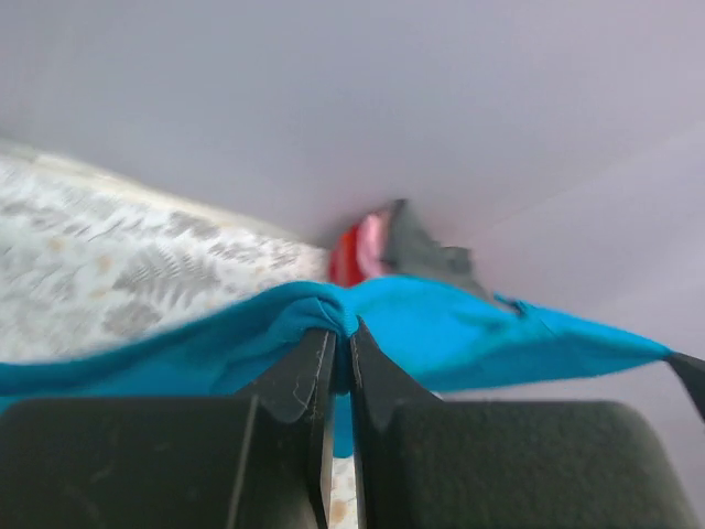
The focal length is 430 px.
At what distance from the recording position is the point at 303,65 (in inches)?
20.19

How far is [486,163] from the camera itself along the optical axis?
741 millimetres

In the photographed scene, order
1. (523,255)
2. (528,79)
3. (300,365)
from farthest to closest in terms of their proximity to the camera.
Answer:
1. (523,255)
2. (528,79)
3. (300,365)

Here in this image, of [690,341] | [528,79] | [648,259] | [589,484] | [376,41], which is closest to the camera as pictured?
[589,484]

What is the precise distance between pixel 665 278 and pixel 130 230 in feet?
2.77

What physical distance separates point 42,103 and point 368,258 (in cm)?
50.5

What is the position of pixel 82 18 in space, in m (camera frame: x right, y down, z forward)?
(-0.261, -0.249, 0.425)

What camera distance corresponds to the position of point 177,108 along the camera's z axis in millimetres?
544

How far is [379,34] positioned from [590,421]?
0.54m

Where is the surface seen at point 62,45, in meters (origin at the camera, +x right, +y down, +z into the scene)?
(-0.297, -0.235, 0.449)

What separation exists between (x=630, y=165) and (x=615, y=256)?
0.17 meters

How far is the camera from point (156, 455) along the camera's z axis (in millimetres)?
31

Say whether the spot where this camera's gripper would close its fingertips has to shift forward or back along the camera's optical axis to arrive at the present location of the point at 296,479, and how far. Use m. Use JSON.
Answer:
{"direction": "back", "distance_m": 0.095}

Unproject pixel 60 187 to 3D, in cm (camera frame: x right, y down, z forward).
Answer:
(-37.5, -10.7, 56.5)

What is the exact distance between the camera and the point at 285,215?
0.79 meters

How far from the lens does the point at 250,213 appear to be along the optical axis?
77.1 centimetres

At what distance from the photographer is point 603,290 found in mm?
773

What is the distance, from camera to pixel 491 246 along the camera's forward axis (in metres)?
0.95

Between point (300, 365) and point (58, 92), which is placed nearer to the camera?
point (300, 365)

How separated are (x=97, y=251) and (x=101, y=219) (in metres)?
0.05

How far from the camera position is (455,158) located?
2.348 feet

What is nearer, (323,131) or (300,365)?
(300,365)

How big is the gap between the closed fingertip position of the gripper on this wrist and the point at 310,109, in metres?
0.49

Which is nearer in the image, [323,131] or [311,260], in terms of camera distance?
[323,131]

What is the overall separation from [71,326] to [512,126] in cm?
67.2

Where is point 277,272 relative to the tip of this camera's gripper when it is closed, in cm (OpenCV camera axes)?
(-11.6, -1.1, 61.0)

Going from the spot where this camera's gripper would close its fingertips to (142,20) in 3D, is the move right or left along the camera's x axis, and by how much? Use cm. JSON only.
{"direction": "left", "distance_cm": 20.4}
